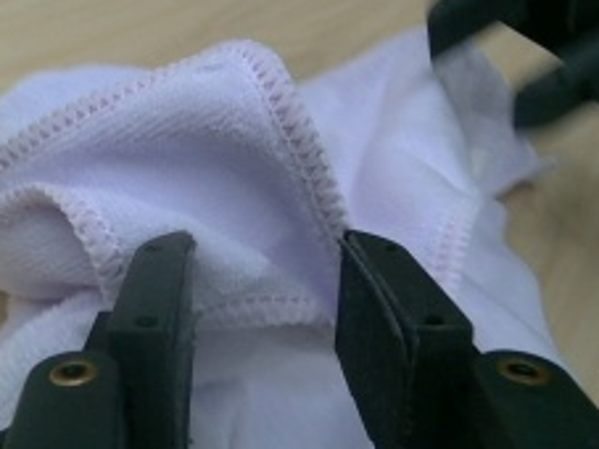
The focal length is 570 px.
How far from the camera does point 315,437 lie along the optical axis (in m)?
0.18

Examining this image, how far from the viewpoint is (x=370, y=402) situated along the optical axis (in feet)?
0.29

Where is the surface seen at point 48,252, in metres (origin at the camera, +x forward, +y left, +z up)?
(0.137, 0.063, -0.007)

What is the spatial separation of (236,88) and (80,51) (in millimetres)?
202

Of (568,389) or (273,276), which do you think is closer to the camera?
(568,389)

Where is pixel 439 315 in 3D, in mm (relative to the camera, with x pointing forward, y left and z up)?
(80, -18, -12)

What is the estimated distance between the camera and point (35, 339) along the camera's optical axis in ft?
0.44

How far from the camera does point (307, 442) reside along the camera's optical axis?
18.3 centimetres

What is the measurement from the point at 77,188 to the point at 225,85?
0.136ft

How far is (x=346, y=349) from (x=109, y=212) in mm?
56

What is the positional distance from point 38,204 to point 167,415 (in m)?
0.08

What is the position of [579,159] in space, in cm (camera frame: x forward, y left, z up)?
(38.7, -17.1, 4.0)

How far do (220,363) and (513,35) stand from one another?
0.40 metres

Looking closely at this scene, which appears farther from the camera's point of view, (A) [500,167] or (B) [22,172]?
(A) [500,167]

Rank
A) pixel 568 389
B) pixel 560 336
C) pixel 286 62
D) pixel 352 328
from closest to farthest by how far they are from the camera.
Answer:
pixel 568 389
pixel 352 328
pixel 560 336
pixel 286 62

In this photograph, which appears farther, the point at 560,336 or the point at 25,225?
the point at 560,336

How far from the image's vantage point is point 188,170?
5.21 inches

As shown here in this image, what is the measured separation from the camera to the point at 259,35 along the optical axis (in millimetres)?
352

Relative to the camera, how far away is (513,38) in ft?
1.56

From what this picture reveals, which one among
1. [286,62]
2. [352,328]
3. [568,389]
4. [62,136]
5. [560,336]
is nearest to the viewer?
[568,389]

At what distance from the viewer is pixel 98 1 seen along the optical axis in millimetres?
315

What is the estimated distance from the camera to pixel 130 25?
311mm
